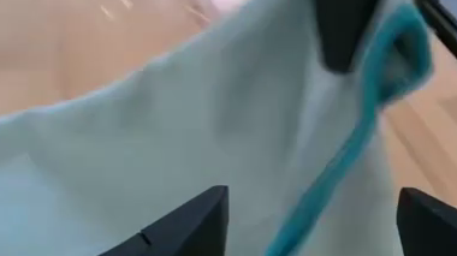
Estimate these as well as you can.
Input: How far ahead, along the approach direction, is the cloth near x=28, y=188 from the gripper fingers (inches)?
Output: 2.8 inches.
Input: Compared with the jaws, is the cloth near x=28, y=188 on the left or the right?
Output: Left.
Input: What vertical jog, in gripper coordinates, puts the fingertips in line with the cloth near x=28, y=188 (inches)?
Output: 1.3 inches down.
